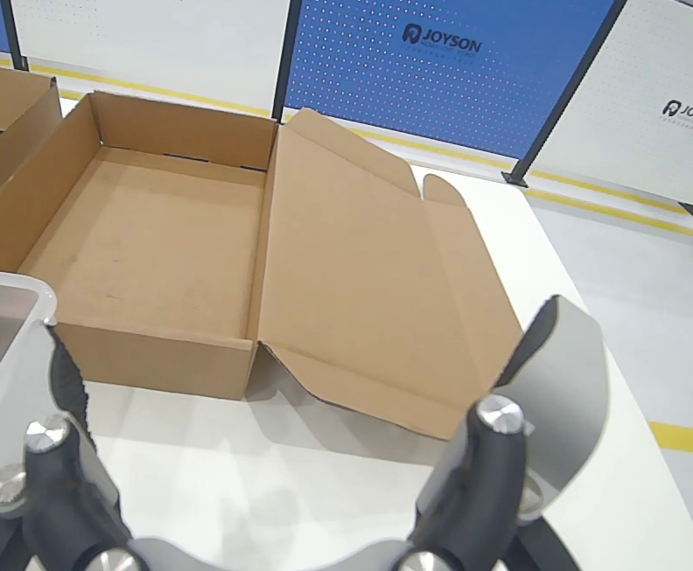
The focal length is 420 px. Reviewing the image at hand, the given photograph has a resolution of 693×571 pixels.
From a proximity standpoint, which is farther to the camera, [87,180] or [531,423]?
[87,180]

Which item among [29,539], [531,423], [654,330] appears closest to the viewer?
[29,539]

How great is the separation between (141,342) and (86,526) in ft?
0.677

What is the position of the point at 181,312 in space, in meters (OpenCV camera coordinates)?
(-0.136, 0.022, 0.334)

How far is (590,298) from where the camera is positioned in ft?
6.311

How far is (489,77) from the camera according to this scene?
2.300 meters

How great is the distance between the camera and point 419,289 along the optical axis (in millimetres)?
407

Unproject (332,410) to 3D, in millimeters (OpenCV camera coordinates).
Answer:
(-10, 94, 316)

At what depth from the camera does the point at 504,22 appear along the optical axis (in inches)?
83.40

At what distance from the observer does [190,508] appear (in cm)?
23.7

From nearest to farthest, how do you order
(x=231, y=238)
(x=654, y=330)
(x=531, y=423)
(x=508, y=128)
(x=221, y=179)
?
(x=531, y=423) < (x=231, y=238) < (x=221, y=179) < (x=654, y=330) < (x=508, y=128)

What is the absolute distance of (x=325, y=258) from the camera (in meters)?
0.352

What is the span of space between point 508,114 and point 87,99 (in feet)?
7.966

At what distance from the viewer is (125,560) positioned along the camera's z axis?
0.051 metres

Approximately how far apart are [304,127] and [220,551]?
1.393ft

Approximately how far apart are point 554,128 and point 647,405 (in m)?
1.570

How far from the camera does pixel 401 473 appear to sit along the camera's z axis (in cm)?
29.7

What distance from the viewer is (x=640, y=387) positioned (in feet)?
5.315

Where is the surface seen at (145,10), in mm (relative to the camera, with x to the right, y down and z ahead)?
(-998, -1397, 1989)

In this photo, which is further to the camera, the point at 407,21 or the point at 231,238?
the point at 407,21

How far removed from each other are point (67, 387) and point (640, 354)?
6.747ft

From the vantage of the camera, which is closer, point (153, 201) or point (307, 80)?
point (153, 201)

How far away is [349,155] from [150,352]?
34.9 centimetres
